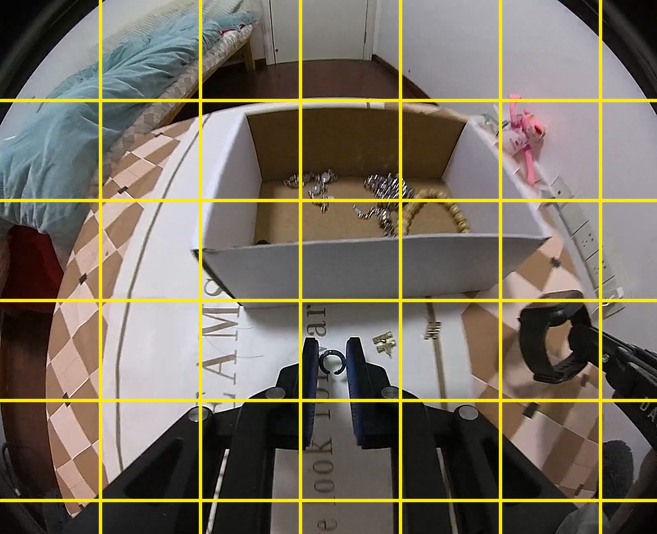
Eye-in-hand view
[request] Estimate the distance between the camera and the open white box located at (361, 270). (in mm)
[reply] That's 118 mm.
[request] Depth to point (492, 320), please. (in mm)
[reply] Approximately 154 mm.
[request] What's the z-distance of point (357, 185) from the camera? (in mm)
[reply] 204 mm.
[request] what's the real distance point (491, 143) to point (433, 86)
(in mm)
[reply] ~1405 mm
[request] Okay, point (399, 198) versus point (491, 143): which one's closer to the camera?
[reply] Point (491, 143).
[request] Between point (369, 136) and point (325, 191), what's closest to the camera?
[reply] point (369, 136)
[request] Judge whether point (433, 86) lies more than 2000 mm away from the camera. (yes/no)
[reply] No
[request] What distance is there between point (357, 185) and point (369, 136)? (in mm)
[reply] Around 45 mm.
